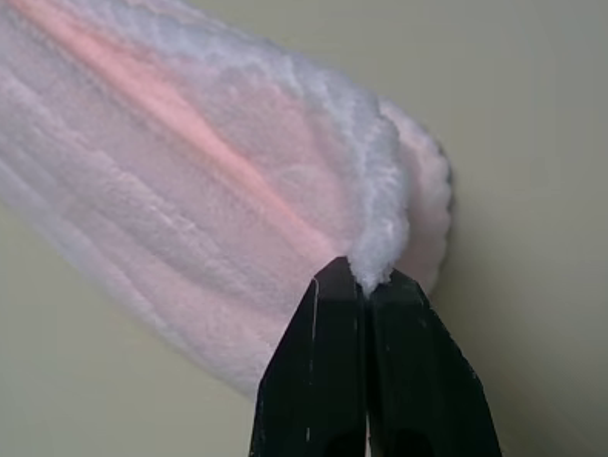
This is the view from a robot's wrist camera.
How much distance separates the camera from the point at [173, 411]? (Unit: cm) Answer in JSON. Answer: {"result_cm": 19.0}
Please report the distance between the lens and the point at [42, 57]. (Unit: cm) Answer in JSON. Answer: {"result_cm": 18.9}
Out of the point at [397, 365] and the point at [247, 396], which one is the farther away? Answer in JSON. Answer: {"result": "point at [247, 396]"}
Could you estimate how far the point at [68, 5] is from the camera? (Unit: cm) Answer in JSON. Answer: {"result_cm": 18.8}
Could you estimate how far the point at [114, 268] is from the camera? (Unit: cm) Answer in JSON. Answer: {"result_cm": 18.3}
Give me the range from the camera to the point at [473, 100]. (Unit: cm) Answer in JSON. Answer: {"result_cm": 22.2}
